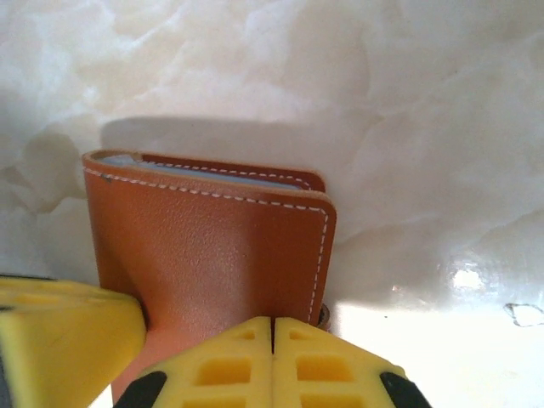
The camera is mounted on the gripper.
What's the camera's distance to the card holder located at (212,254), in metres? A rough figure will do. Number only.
0.09
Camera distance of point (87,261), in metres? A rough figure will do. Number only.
0.13
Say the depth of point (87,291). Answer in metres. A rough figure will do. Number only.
0.11
